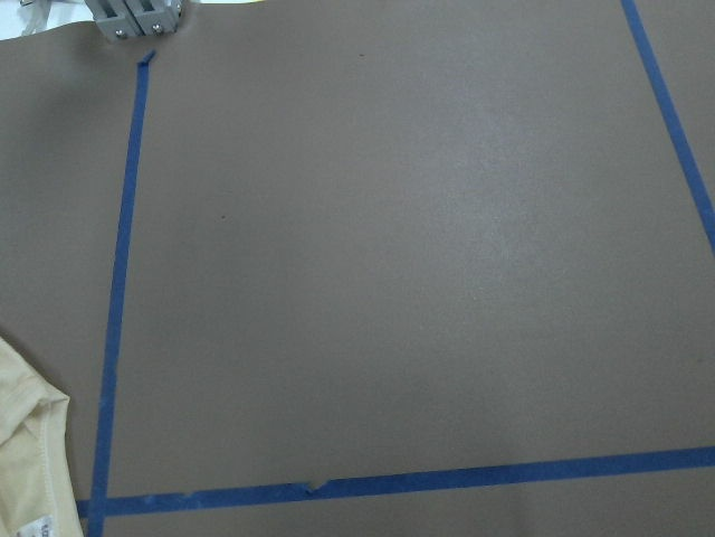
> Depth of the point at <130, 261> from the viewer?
~0.369m.
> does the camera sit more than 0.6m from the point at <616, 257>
No.
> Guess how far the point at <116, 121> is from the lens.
~0.422m.
